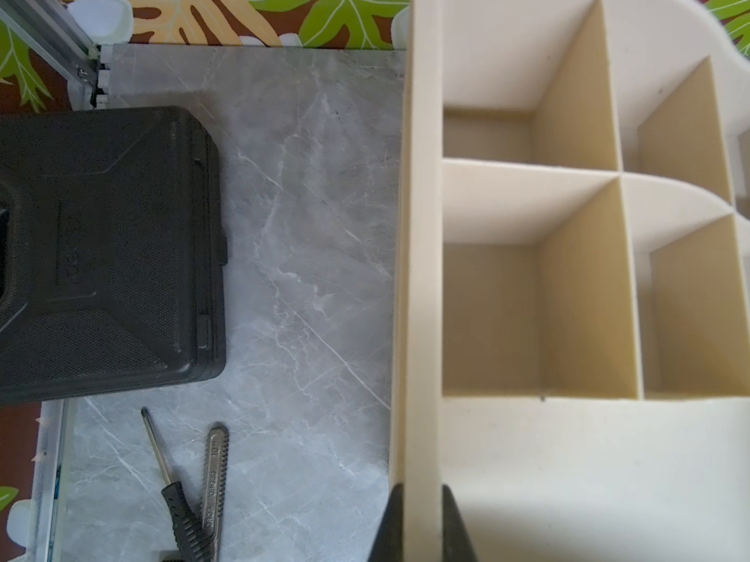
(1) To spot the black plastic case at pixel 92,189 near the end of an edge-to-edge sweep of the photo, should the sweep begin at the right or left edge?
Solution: Right
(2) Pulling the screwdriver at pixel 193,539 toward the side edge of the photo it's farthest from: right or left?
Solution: Right
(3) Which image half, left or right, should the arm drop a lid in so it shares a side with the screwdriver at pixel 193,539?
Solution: Left
